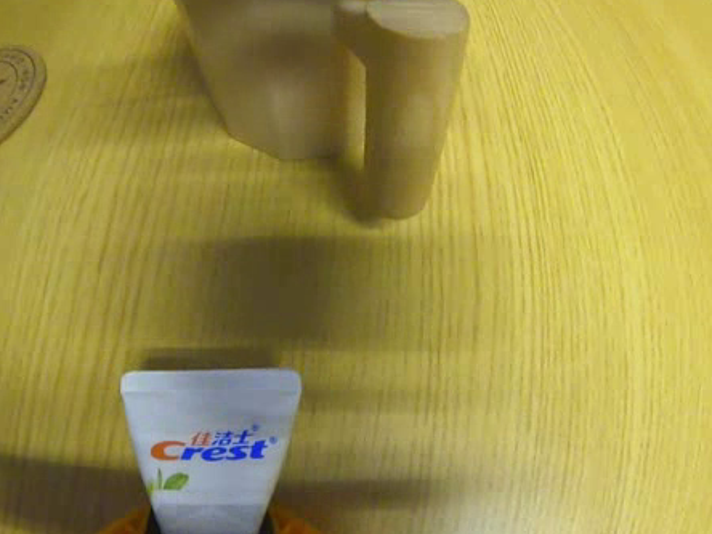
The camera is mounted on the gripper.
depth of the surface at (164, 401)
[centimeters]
12.3 cm
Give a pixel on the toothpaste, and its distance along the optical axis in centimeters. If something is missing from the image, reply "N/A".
(210, 449), 11.9 cm
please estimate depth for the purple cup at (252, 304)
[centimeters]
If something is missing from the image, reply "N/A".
N/A
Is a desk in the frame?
yes
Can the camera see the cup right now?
yes
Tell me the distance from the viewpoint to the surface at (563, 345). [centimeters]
16.7 cm
